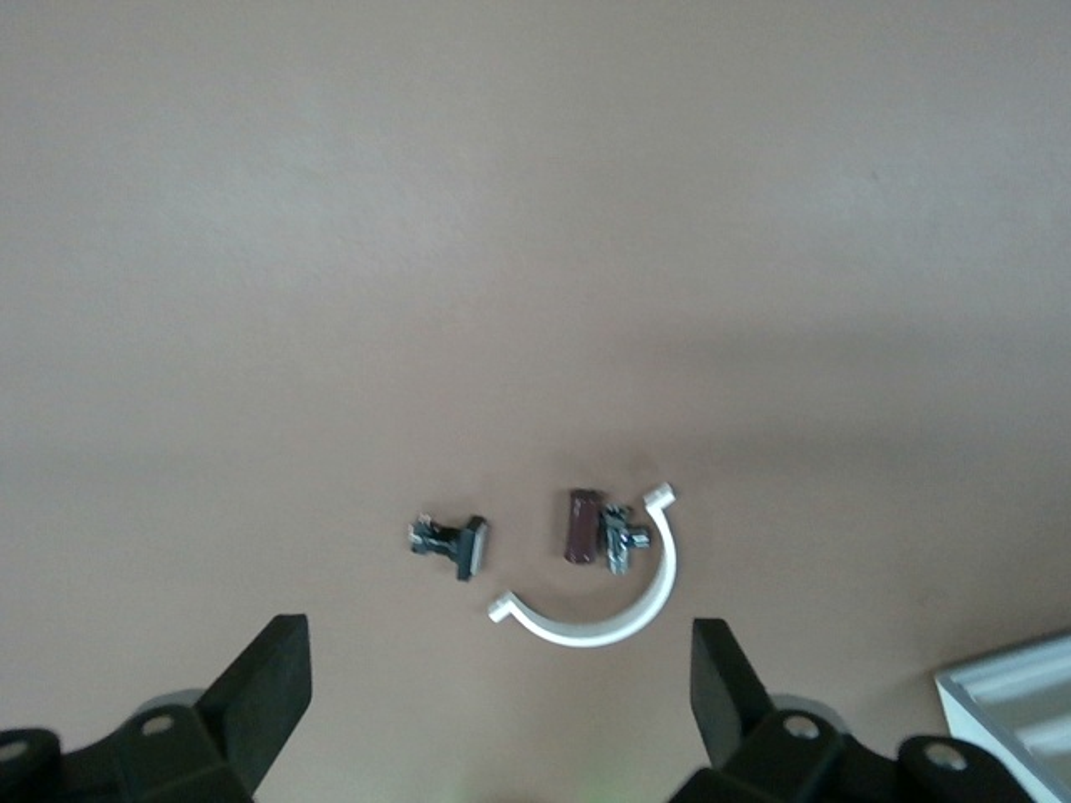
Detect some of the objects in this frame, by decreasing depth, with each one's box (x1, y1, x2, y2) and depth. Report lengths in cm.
white curved handle: [489, 483, 678, 647]; 58.0 cm
dark metal knob: [408, 515, 489, 581]; 55.9 cm

